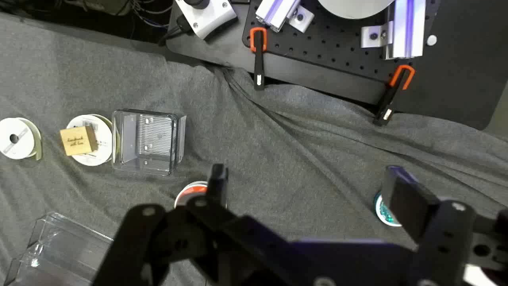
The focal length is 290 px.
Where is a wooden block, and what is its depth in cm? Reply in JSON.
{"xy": [77, 141], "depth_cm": 54.1}
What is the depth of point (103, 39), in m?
0.572
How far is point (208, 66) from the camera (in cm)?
55.0
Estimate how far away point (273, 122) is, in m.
0.538
